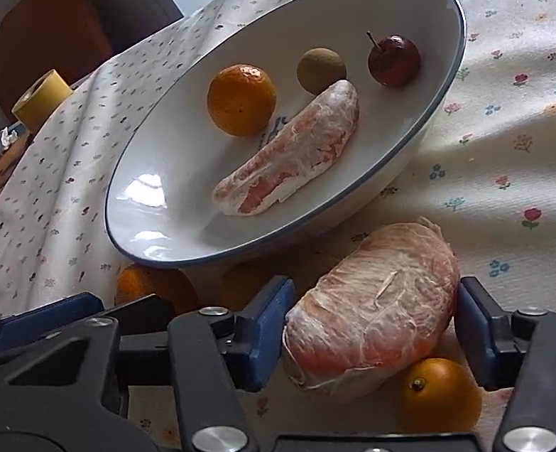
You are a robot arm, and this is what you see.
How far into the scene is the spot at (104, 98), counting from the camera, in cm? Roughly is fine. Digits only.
53
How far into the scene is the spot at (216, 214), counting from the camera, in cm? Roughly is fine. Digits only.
27
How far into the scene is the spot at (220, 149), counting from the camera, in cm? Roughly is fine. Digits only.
31
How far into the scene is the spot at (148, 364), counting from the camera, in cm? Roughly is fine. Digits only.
10
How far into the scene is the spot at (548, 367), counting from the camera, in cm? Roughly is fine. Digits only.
7
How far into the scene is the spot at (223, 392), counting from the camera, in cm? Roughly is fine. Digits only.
7
